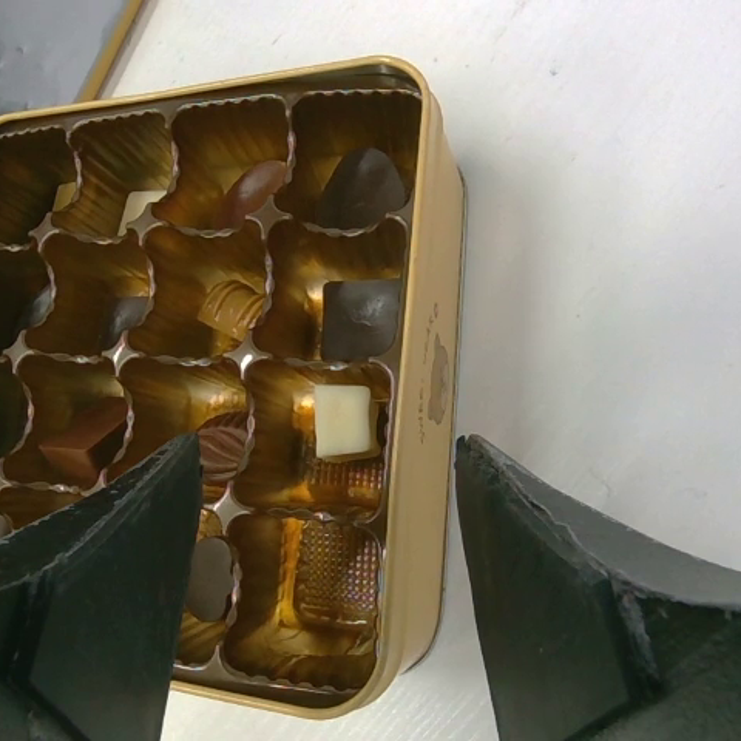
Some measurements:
How far apart are the jaw tips and the gold tin at pixel x=362, y=578?
(A) 83 millimetres
(B) 51 millimetres
(A) 83 millimetres
